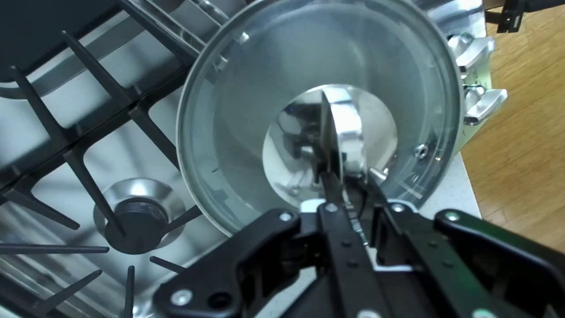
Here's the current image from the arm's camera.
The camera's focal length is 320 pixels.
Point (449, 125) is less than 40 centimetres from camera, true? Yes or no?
yes
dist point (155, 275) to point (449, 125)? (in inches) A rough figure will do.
17
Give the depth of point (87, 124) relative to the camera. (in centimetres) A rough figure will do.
33
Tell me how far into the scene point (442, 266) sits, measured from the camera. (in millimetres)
88
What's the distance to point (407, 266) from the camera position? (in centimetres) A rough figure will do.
10
